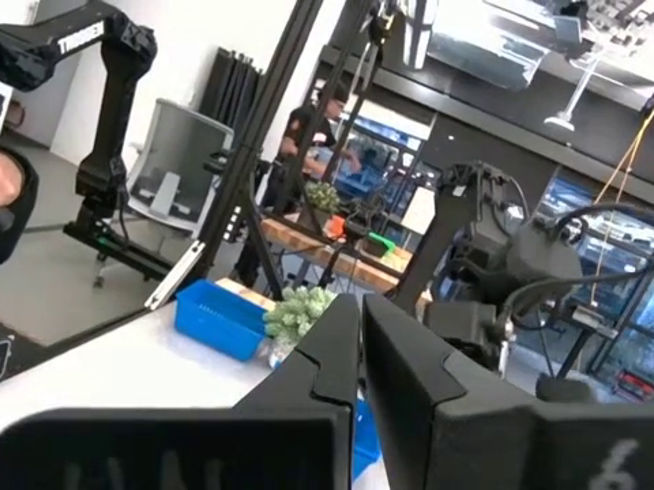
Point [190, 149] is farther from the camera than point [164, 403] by 2.02 metres.
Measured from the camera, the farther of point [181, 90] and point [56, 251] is point [181, 90].
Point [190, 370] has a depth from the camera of 0.60 metres.
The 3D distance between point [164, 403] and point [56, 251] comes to 2.44 metres.
